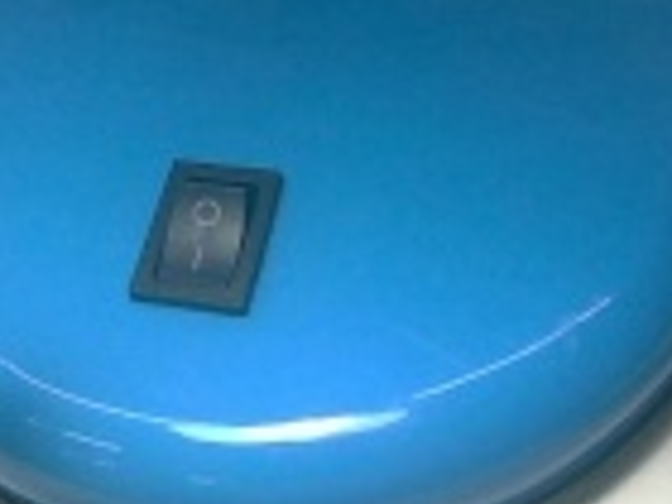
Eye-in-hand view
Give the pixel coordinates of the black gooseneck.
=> The camera can't see the black gooseneck from here.
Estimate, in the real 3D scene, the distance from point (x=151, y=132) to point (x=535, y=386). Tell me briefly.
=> Around 6.2cm.
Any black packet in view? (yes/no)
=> No
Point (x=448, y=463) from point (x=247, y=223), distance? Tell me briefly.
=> My estimate is 3.9cm.
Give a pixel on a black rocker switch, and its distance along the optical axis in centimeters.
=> (x=208, y=232), 13.4cm
